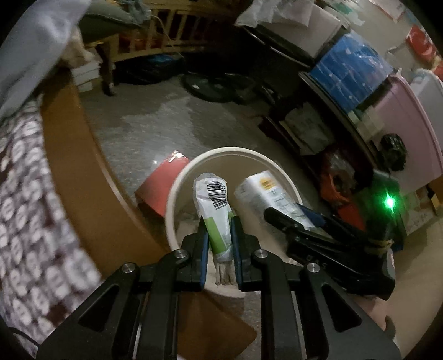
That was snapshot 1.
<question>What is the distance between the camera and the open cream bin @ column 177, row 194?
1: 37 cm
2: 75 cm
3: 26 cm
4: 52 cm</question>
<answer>3: 26 cm</answer>
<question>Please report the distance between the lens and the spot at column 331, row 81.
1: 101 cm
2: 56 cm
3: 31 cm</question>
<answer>2: 56 cm</answer>
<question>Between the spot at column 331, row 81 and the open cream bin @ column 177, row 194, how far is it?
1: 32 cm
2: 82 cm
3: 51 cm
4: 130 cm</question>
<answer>2: 82 cm</answer>
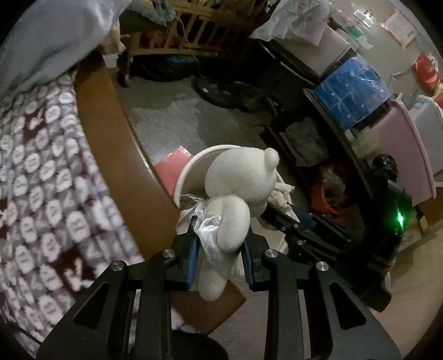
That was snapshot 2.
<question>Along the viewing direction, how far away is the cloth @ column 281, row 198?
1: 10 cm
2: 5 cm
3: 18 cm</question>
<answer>3: 18 cm</answer>
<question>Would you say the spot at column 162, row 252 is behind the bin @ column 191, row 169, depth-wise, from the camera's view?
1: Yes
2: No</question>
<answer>2: No</answer>
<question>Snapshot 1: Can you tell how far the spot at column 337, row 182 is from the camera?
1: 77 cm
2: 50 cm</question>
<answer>1: 77 cm</answer>
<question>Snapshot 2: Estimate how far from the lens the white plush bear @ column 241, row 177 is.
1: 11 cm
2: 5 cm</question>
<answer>1: 11 cm</answer>
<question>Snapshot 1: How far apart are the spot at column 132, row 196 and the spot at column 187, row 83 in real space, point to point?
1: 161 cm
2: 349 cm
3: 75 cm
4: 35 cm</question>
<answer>3: 75 cm</answer>
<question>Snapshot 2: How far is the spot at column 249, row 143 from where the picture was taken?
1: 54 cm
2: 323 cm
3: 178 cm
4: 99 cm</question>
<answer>4: 99 cm</answer>
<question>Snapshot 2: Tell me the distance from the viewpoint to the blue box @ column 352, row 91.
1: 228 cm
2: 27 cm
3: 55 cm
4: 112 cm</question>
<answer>3: 55 cm</answer>
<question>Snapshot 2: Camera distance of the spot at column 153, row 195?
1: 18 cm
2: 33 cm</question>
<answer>1: 18 cm</answer>
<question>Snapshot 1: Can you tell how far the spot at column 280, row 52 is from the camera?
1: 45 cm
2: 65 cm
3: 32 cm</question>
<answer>2: 65 cm</answer>
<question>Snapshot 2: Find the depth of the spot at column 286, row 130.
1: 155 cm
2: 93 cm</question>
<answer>2: 93 cm</answer>
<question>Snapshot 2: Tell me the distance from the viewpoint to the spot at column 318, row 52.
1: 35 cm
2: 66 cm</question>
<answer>2: 66 cm</answer>
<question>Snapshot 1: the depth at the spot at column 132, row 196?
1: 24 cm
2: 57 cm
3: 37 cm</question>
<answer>2: 57 cm</answer>
